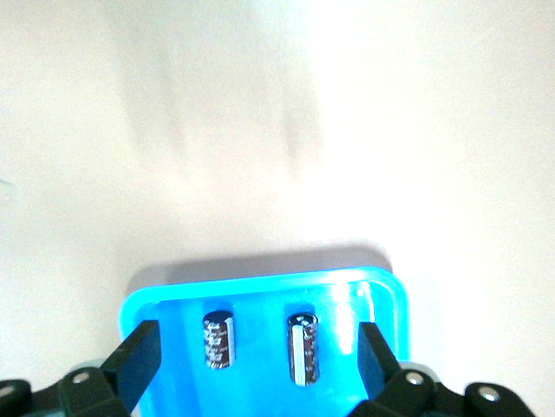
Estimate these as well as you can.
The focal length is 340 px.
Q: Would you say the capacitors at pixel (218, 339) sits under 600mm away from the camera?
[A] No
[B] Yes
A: [B]
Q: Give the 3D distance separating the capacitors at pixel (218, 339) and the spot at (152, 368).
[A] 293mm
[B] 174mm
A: [B]
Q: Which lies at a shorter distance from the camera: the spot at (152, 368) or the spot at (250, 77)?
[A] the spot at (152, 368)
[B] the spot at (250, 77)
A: [A]
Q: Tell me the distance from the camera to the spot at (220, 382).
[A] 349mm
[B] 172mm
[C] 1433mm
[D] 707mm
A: [A]
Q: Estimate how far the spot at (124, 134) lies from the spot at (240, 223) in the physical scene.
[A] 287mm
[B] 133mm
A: [B]
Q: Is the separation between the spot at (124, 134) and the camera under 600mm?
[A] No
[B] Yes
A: [B]
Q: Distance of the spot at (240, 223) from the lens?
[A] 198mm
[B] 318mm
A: [B]
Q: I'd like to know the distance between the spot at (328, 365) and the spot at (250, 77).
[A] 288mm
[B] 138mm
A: [A]
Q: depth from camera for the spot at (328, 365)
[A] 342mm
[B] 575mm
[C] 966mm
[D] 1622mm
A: [A]
